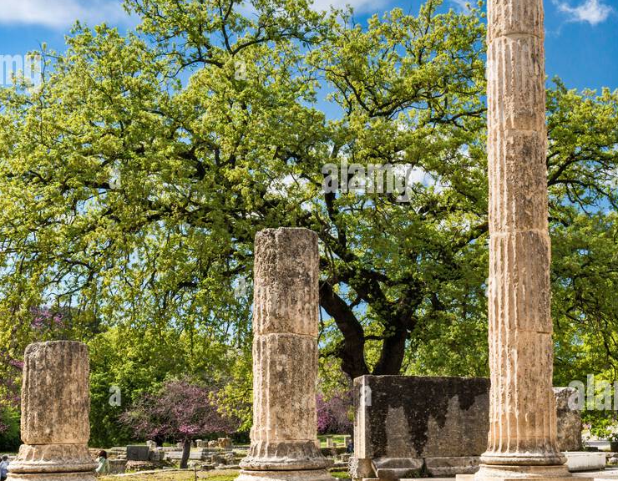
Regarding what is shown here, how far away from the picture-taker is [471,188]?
793 inches

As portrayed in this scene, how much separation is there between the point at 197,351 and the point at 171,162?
4.86m

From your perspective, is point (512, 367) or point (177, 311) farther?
point (177, 311)

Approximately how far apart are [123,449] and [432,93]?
2969 centimetres

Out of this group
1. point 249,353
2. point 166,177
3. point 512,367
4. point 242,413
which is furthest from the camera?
point 242,413

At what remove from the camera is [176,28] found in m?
22.5

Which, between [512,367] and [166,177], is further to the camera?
[166,177]

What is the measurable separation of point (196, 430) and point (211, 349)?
21010 mm

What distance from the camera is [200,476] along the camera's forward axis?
30.0 meters

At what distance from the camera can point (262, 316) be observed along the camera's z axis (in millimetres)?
10035

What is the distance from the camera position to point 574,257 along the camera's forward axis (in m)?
20.1

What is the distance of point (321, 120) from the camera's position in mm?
20009

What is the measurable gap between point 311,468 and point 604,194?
1538cm

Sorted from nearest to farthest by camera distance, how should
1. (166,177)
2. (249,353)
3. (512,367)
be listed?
1. (512,367)
2. (166,177)
3. (249,353)

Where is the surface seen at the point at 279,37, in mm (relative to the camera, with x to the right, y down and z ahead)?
(-777, -5369, 22821)

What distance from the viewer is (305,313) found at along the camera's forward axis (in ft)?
32.9

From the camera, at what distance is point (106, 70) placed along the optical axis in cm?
2012

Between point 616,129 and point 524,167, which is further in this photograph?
point 616,129

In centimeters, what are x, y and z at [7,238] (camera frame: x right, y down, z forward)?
(-625, -5, 1845)

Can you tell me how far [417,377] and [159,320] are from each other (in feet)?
22.4

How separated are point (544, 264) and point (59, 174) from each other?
1158cm

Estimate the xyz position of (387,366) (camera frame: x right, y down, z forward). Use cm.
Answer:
(194, 310, 2139)

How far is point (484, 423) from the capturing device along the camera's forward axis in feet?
51.3
